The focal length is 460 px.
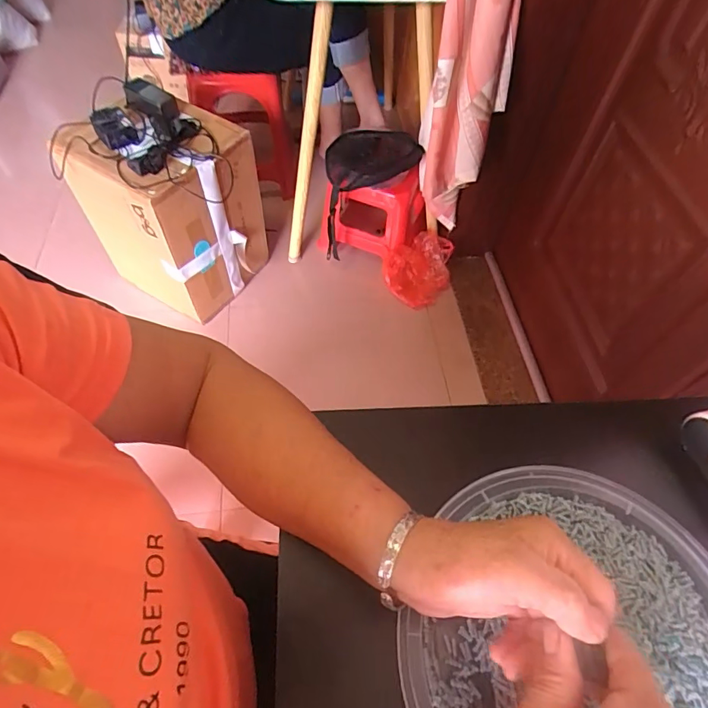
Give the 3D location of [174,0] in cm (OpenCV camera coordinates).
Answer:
(-46.1, -91.2, 119.0)

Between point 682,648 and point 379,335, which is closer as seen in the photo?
point 682,648

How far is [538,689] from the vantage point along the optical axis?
0.22 metres

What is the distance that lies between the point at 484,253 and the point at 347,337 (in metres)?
0.50

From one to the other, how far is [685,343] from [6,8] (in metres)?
2.86

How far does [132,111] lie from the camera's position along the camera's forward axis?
1085 millimetres

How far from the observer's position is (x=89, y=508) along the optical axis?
0.775 ft

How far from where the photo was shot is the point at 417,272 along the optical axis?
56.02 inches

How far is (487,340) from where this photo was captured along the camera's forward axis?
1342 millimetres

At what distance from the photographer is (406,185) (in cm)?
130.2

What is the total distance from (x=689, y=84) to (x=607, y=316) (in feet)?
1.43

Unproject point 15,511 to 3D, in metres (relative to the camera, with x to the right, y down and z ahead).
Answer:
(-0.151, 0.070, 0.206)

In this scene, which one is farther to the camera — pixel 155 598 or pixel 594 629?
pixel 155 598

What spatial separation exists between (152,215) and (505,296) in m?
0.98

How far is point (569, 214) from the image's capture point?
48.25 inches

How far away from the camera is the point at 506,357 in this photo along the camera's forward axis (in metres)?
1.29

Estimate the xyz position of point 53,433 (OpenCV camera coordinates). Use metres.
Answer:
(-0.150, 0.040, 0.231)

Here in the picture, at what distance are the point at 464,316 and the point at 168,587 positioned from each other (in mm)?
1231

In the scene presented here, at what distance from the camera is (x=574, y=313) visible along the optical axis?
1185 millimetres

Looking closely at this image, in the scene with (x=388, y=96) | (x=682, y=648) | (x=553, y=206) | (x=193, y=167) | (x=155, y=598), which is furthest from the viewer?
(x=388, y=96)

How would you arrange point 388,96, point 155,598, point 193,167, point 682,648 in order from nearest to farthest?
point 155,598 < point 682,648 < point 193,167 < point 388,96

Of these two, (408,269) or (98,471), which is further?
(408,269)

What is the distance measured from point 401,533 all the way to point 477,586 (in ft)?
0.16
